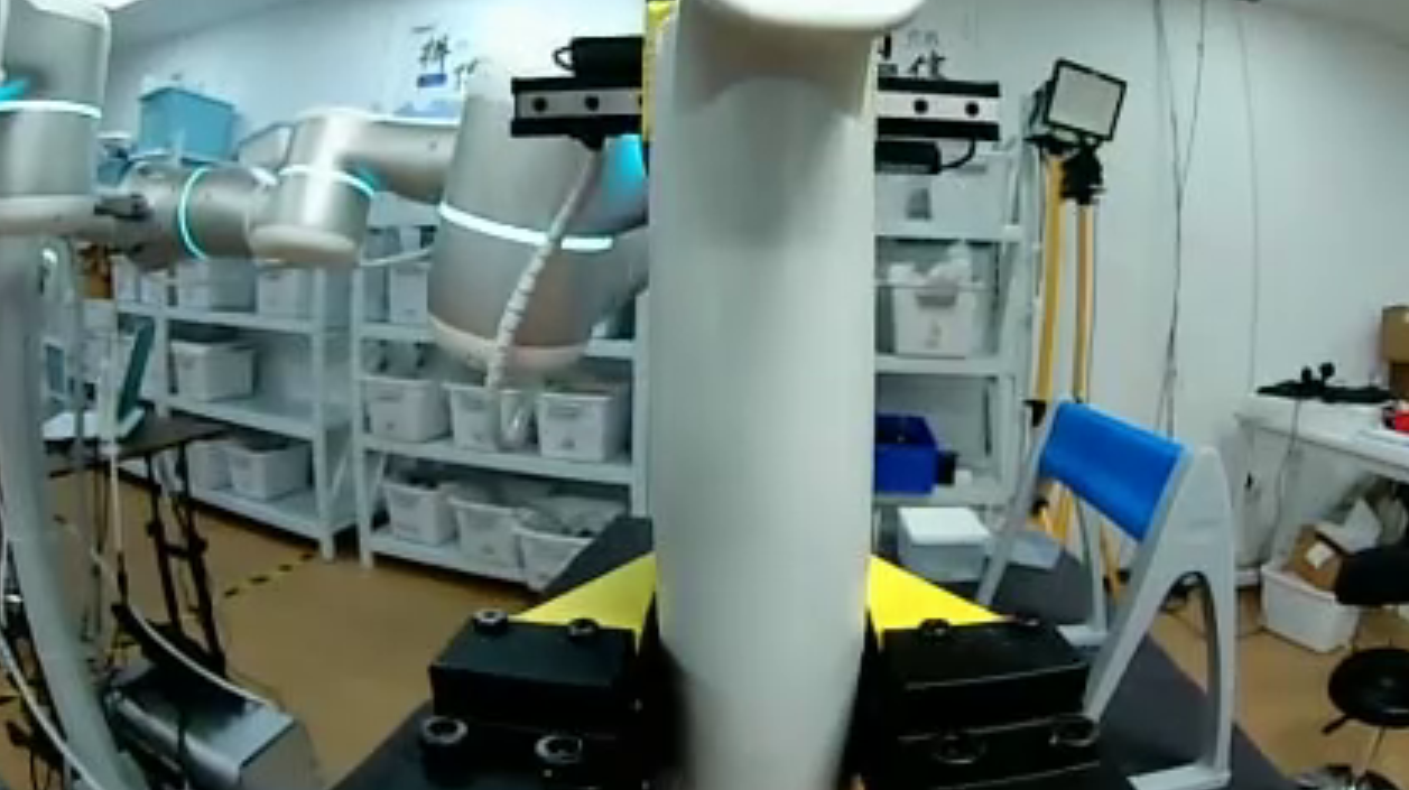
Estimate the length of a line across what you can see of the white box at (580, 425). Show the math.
Real size ≈ 30.3 cm
Edges: (539, 425), (627, 425)
Apparent size = 627 - 539 = 88 px
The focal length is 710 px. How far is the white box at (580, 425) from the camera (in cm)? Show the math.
Depth = focal length * real size / apparent size = 710 * 30.3 / 88 = 244.5 cm
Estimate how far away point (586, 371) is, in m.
2.718
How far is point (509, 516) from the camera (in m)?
2.239
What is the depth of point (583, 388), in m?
2.601
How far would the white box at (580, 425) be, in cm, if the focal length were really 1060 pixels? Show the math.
Depth = focal length * real size / apparent size = 1060 * 30.3 / 88 = 365.0 cm
